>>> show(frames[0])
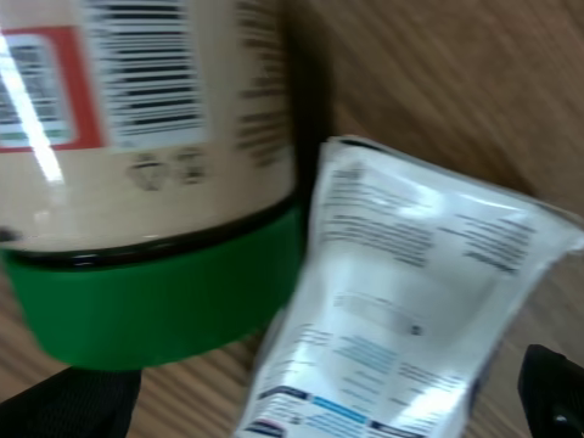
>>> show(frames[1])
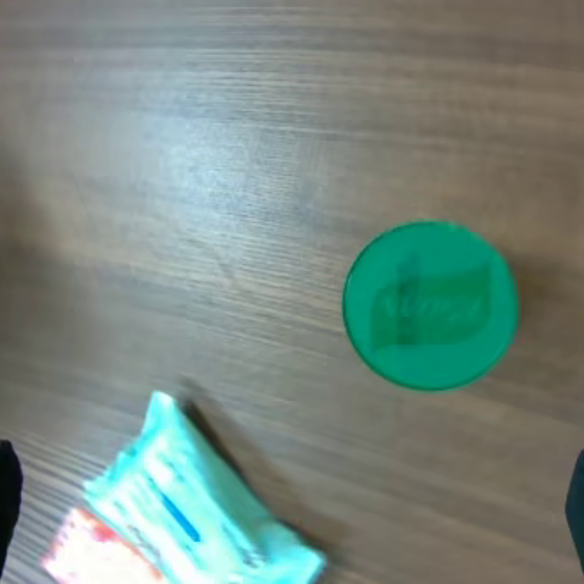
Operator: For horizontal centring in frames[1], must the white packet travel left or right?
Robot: Right
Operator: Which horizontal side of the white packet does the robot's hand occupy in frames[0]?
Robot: Left
